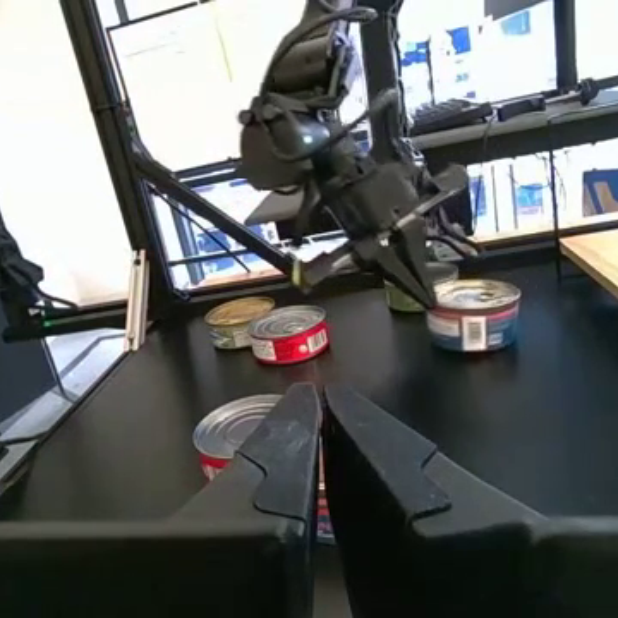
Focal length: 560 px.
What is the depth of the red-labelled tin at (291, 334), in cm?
57.5
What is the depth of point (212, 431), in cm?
38.9
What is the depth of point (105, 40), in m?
0.732
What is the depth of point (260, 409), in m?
0.409
